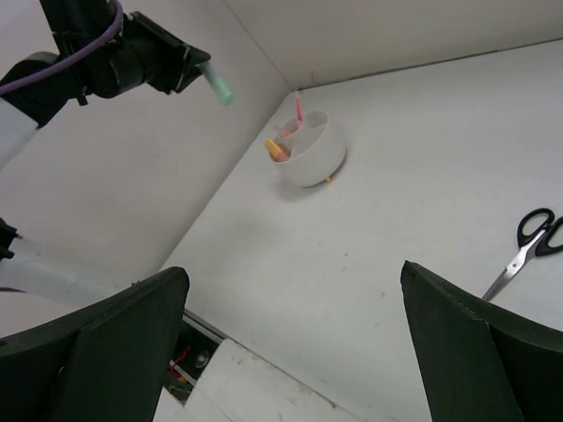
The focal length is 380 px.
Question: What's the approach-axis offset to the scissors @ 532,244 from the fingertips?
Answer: The approach depth from the fingertips to the scissors @ 532,244 is about 7 inches.

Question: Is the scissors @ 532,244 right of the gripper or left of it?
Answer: In the photo, the scissors @ 532,244 is found to the right of the gripper.

